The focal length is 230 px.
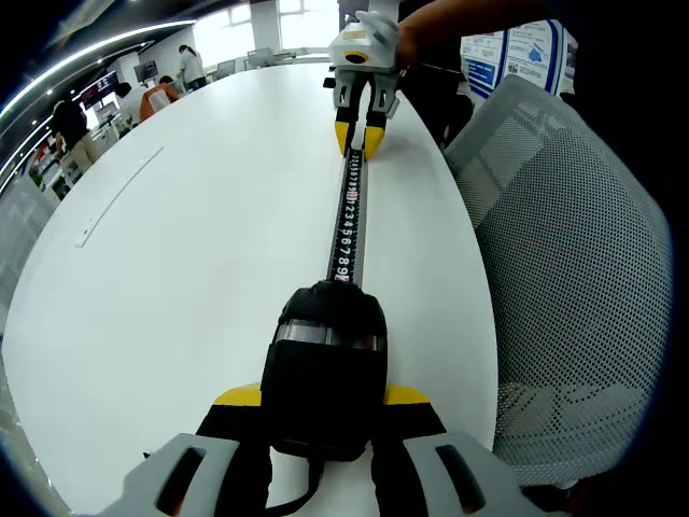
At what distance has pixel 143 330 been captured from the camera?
16.0 centimetres

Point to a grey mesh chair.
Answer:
[571, 270]

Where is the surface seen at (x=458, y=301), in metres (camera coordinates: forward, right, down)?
(0.167, 0.103, 0.023)

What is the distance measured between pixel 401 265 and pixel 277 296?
10.5 cm

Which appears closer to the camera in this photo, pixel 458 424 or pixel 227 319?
pixel 458 424

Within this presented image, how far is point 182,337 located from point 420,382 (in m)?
0.190

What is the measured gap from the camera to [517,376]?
0.444 ft

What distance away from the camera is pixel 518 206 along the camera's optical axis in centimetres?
18.6

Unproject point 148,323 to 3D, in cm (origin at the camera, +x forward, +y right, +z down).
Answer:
(16.4, -17.9, 4.9)

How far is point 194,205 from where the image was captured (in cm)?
24.4

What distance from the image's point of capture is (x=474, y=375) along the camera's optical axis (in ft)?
0.443

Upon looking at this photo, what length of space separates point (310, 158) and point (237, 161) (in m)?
0.115

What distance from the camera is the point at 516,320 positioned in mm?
163

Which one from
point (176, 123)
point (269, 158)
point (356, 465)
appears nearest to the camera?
point (356, 465)

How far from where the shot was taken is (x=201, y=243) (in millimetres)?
209

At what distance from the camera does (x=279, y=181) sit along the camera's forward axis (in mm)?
253

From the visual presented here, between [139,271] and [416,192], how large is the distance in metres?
0.334

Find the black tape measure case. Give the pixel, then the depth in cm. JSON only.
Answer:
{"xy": [325, 361], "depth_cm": 7.5}

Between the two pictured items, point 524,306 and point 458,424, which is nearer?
point 458,424
